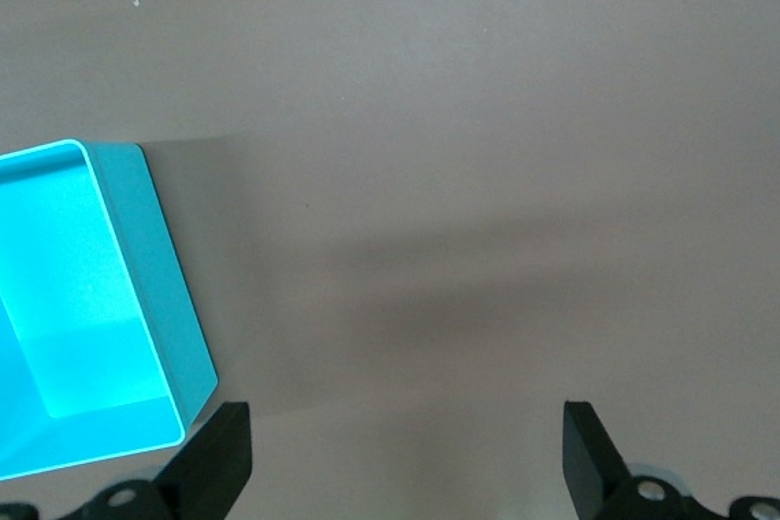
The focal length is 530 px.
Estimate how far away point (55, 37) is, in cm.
56.0
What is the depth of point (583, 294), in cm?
60.7
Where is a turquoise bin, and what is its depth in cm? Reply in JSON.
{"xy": [107, 375], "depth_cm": 63.3}
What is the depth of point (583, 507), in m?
0.129
